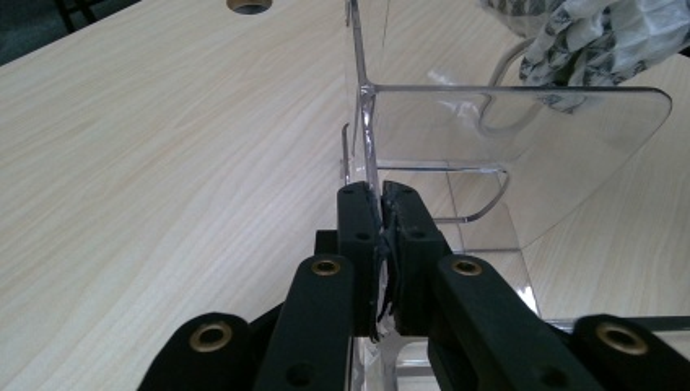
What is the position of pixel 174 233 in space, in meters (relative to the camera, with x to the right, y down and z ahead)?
(-0.115, 0.026, 0.238)

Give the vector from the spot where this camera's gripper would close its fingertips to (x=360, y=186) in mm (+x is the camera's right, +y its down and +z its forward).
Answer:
(-5, -10, 1)

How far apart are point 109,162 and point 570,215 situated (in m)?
0.35

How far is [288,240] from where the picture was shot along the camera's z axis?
24.1 centimetres

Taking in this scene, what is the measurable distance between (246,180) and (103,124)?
0.13 metres

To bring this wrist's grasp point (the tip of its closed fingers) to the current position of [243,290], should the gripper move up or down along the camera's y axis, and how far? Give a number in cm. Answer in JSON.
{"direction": "down", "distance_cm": 5.2}

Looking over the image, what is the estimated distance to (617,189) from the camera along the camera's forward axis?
0.928ft

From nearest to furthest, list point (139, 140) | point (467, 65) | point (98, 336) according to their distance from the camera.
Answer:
point (98, 336), point (139, 140), point (467, 65)

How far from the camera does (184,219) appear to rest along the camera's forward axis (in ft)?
0.80

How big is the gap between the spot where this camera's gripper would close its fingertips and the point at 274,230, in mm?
144

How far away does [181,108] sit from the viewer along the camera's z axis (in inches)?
11.75

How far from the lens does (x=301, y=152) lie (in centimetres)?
28.2

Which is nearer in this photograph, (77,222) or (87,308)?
(87,308)

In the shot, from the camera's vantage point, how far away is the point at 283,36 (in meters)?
0.36

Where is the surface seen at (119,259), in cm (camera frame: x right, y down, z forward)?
(-14.5, 4.1, 22.6)

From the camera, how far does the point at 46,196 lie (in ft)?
0.81

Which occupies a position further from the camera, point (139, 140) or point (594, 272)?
point (139, 140)

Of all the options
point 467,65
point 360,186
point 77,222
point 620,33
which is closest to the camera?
point 360,186

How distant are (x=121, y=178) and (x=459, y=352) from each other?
270 millimetres

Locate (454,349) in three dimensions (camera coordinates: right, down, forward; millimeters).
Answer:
(22, 30, 69)

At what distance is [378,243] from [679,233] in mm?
305

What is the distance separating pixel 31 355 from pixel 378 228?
8.85 inches

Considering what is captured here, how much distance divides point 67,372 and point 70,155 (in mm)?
157

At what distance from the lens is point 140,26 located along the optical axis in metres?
0.35

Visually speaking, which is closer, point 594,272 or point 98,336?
point 98,336

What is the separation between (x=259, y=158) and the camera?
0.903 ft

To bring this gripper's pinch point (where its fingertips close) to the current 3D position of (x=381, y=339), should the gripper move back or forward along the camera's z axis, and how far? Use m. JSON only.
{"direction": "back", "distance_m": 0.029}
